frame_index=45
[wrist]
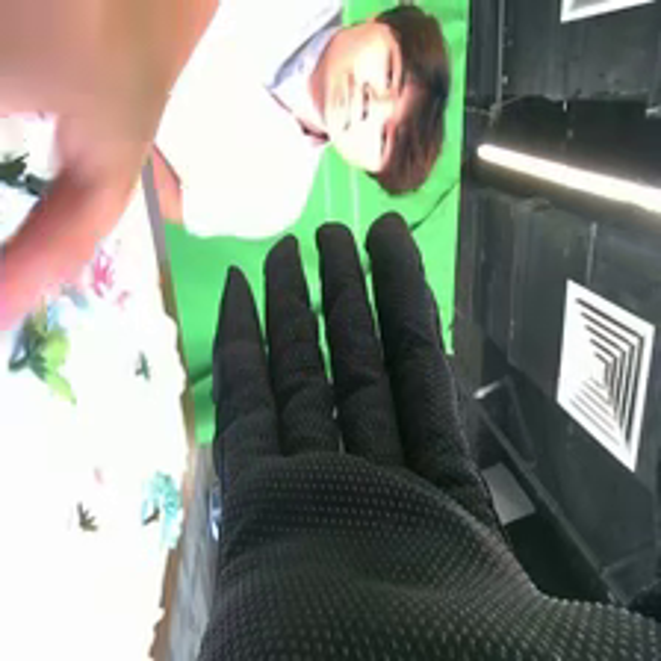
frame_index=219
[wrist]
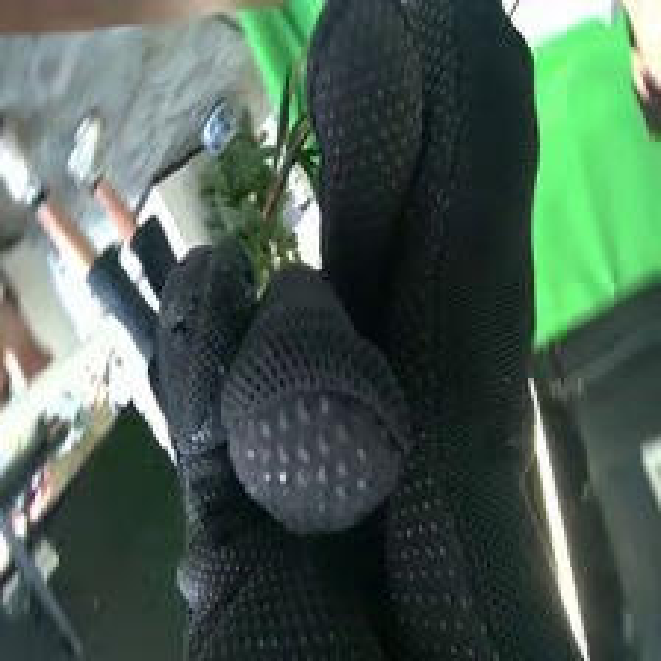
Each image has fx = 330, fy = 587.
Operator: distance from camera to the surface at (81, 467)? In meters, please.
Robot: 0.59
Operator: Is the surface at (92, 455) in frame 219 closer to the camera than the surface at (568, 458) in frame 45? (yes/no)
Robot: Yes.
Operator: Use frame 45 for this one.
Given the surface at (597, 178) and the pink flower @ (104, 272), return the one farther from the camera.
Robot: surface at (597, 178)
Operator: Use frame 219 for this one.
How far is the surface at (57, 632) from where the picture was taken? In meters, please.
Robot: 0.54
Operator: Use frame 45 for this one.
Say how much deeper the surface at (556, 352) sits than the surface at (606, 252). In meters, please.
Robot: 0.30
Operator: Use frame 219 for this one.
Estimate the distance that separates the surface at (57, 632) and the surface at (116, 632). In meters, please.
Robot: 0.08
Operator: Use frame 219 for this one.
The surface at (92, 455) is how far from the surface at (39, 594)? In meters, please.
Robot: 0.14
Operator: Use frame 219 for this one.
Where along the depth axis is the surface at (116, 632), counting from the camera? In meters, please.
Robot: 0.59
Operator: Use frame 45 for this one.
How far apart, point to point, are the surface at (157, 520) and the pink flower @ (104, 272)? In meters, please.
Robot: 0.14
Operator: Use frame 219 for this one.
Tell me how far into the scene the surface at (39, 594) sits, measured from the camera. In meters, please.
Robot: 0.53
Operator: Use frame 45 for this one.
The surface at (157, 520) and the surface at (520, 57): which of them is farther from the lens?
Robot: surface at (520, 57)
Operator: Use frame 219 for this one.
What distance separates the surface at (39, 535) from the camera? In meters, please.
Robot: 0.55
